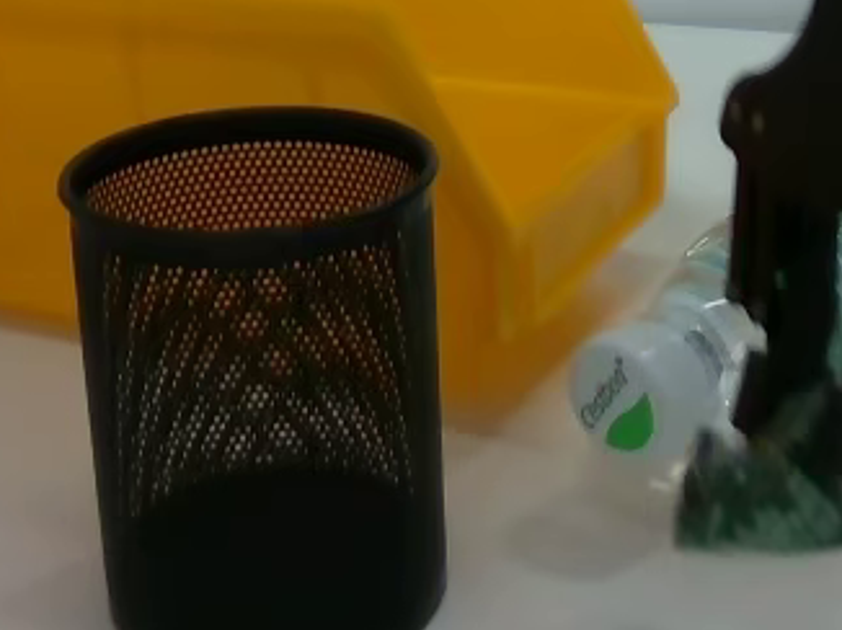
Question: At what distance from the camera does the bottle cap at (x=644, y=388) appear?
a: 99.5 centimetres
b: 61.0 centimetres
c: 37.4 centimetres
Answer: c

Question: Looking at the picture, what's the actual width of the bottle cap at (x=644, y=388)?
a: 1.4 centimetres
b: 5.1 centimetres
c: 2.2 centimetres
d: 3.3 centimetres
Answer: d

